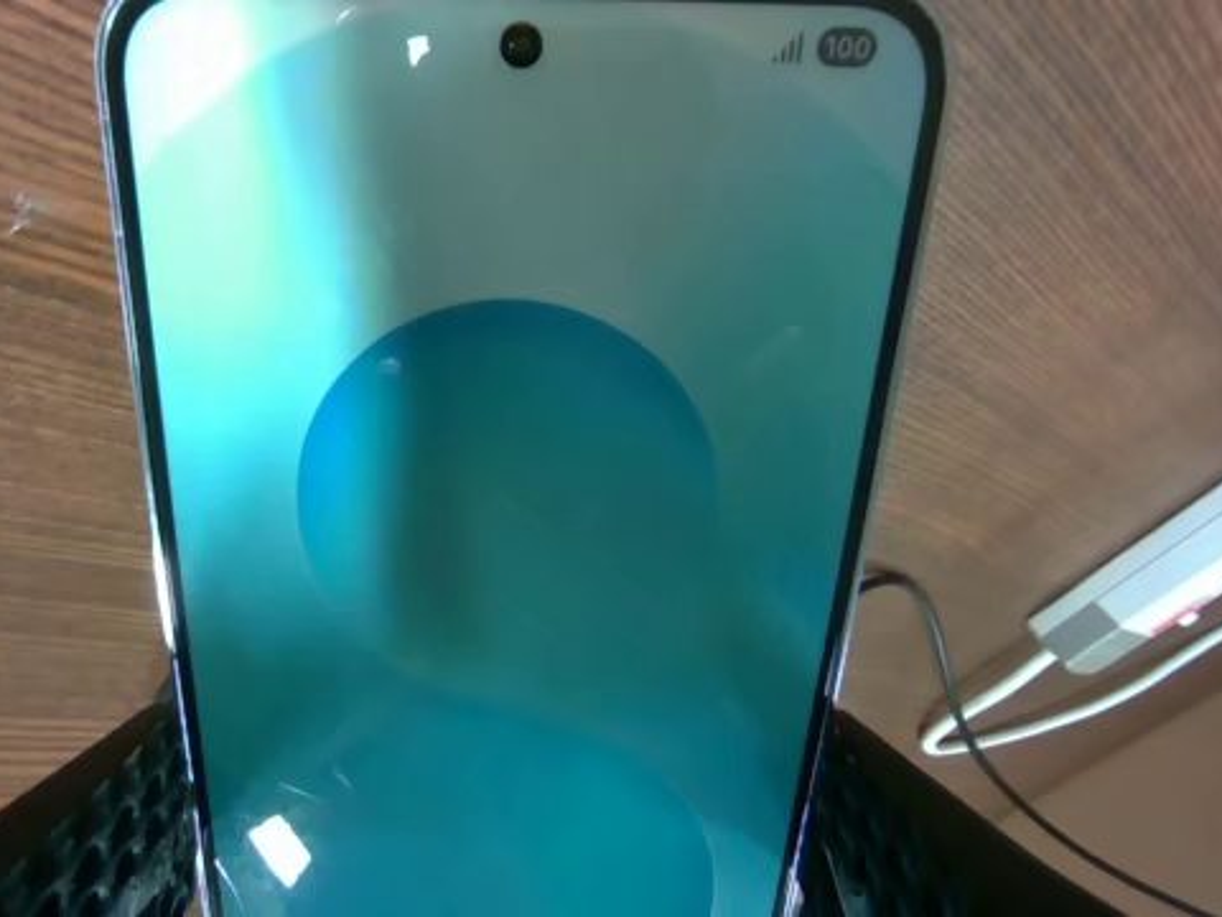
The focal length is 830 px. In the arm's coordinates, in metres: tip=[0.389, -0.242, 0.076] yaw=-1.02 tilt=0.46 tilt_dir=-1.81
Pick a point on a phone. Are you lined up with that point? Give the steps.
Phone: pixel (525, 434)
Going straight down, the gripper lands at: (493, 753)
Offset right in the picture ≈ 0.007 m
Offset up in the picture ≈ 0.039 m
Picture right, in the arm's axes = (cos(yaw), sin(yaw)) = (cos(-1.02), sin(-1.02)) = (0.523, -0.852)
Picture up, in the arm's axes = (-sin(yaw), cos(yaw)) = (0.852, 0.523)
Move = offset right × picture right + offset up × picture up = 0.007 × (0.523, -0.852) + 0.039 × (0.852, 0.523) = (0.037, 0.014) m
New position = tip + move = (0.389, -0.242) + (0.037, 0.014) = (0.426, -0.228) m
Length of the move = √(0.037² + 0.014²) = 0.040 m
Lined up (within 0.02 m)? 0.040 ≥ 0.02, so no
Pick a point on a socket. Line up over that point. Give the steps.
Socket: pixel (1192, 566)
Going straight down, the gripper lands at: (493, 753)
Offset right in the picture ≈ 0.327 m
Offset up in the picture ≈ -0.176 m (measured in the arm's xy plane; from this camera angle, the point appears above the landing spot)
Picture right, in the arm's axes = (cos(yaw), sin(yaw)) = (cos(-1.02), sin(-1.02)) = (0.523, -0.852)
Picture up, in the arm's axes = (-sin(yaw), cos(yaw)) = (0.852, 0.523)
Move = offset right × picture right + offset up × picture up = 0.327 × (0.523, -0.852) + (-0.176) × (0.852, 0.523) = (0.021, -0.371) m
New position = tip + move = (0.389, -0.242) + (0.021, -0.371) = (0.410, -0.613) m
Length of the move = √(0.021² + (-0.371)²) = 0.372 m
Already lined up (within 0.02 m)? 0.372 ≥ 0.02, so no
